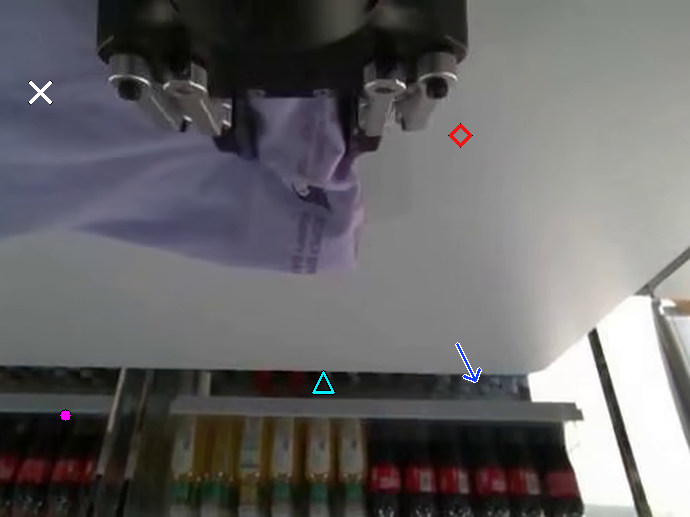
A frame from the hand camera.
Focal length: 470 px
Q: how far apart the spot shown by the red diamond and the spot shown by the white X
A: Approx. 215mm
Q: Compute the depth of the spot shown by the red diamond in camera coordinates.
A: Approx. 238mm
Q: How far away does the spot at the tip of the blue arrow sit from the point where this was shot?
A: Approx. 1200mm
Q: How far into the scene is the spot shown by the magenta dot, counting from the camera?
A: Approx. 1031mm
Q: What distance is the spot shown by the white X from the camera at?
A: Approx. 226mm
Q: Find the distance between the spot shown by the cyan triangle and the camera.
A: Approx. 1250mm
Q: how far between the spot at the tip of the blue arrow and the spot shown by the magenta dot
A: Approx. 987mm
